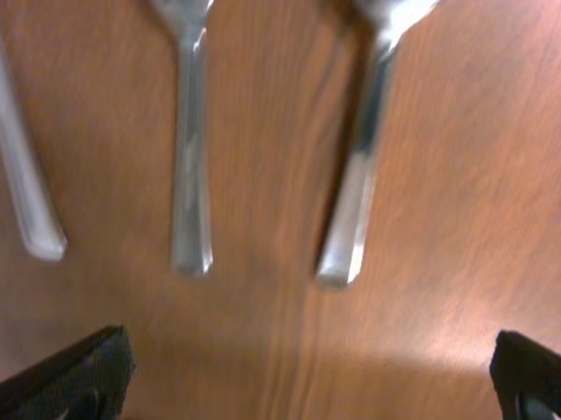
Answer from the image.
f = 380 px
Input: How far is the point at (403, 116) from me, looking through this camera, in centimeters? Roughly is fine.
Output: About 16 cm from the camera.
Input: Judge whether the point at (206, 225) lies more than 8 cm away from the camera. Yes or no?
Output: Yes.
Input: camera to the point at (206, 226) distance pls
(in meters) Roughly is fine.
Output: The point at (206, 226) sits about 0.19 m away.
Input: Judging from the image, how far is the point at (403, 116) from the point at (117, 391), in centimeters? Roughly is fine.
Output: ~14 cm
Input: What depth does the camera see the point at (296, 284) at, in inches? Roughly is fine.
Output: 8 in from the camera.
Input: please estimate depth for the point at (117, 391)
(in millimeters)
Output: It's 92 mm away.
